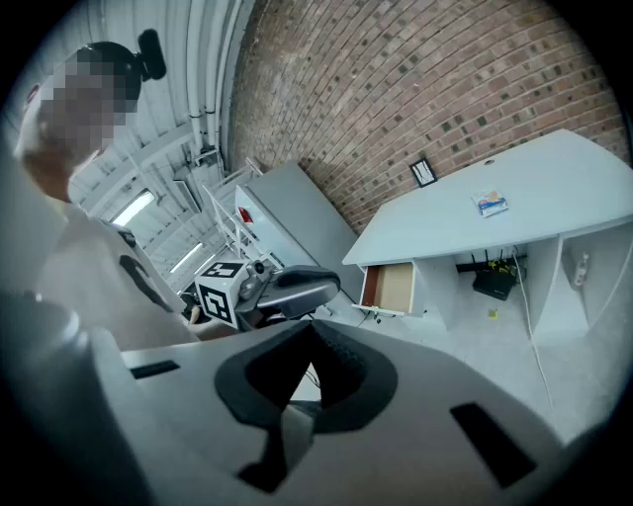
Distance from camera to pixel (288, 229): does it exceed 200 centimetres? No.
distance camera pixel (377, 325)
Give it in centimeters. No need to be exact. Roughly 67 centimetres from the viewpoint.
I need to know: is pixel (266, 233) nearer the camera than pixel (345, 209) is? Yes.
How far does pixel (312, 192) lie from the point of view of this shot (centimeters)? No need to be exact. 114 centimetres, roughly.
